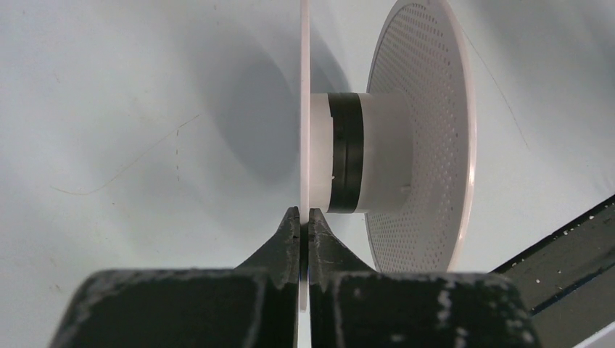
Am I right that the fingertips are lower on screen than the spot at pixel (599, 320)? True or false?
false

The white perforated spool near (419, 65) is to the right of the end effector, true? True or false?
true

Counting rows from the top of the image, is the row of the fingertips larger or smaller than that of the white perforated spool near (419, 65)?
larger

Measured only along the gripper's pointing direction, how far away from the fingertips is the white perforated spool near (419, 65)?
2.6 inches

